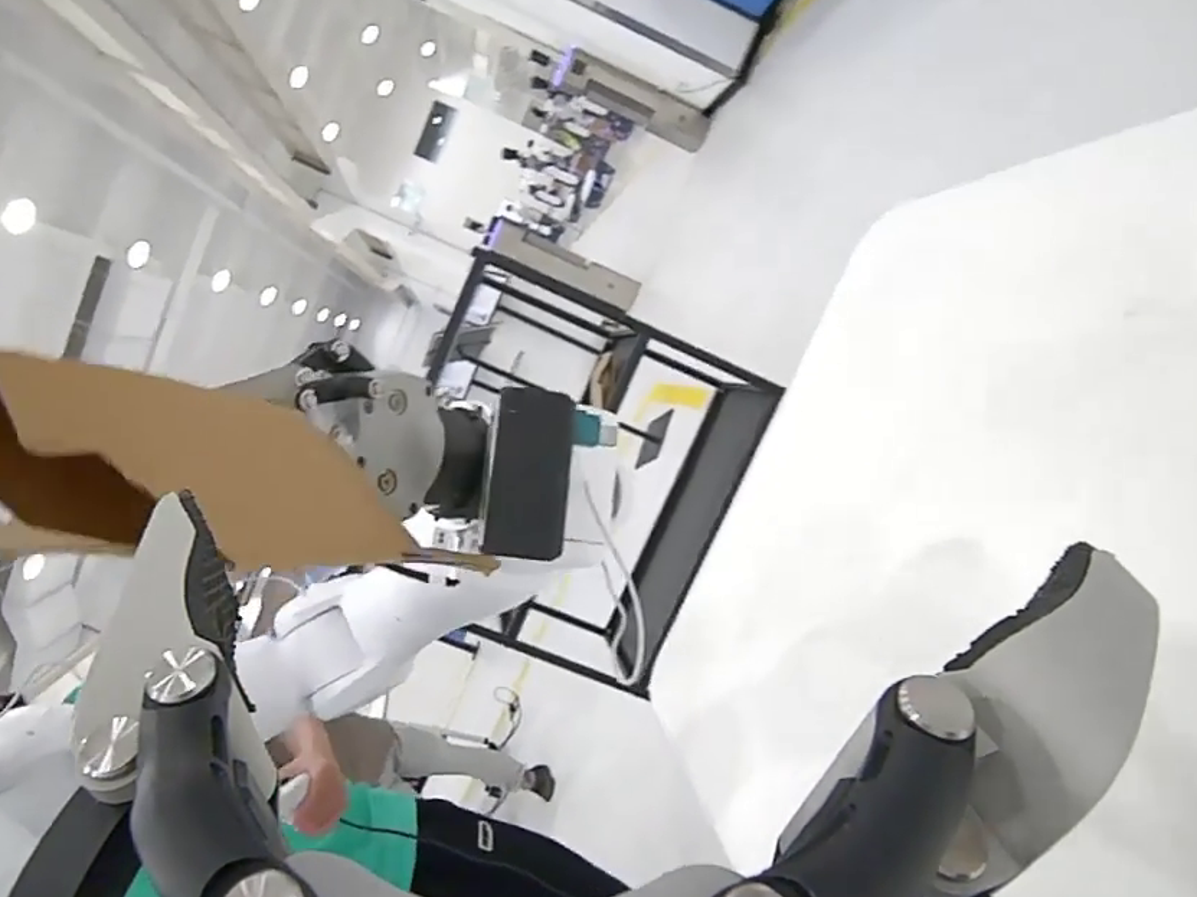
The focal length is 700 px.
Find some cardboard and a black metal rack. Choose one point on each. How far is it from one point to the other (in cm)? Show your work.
Cardboard: at (74, 445), depth ≈ 22.6 cm
Black metal rack: at (739, 408), depth ≈ 169.5 cm
Gap in the image plane ≈ 69.4 cm
Depth gap = 169.5 - 22.6 = 146.9 cm
Distance = √(gap in the image plane² + depth gap²) = √(69.4² + 146.9²) = 162.5 cm
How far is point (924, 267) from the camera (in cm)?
59.3
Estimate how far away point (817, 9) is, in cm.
326.1
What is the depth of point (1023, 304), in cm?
46.6
